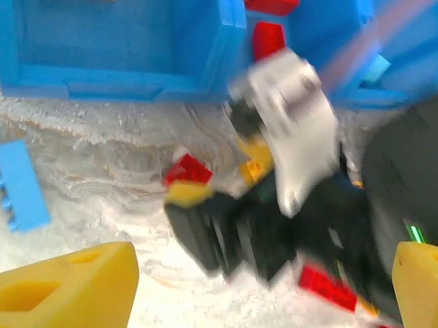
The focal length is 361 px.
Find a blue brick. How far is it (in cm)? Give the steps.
Pixel: (18, 185)
Edge pixels: (3, 143), (32, 229)
Size in the image = √((32 − 3)² + (229 − 143)²) = 91 px
Actual size ≈ 6.3 cm
Distance from the camera = focal length × actual size ÷ size in the image = 361 × 6.3 ÷ 91 = 25.0 cm
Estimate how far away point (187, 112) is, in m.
0.358
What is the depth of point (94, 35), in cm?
32.7
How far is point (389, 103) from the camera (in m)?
0.442
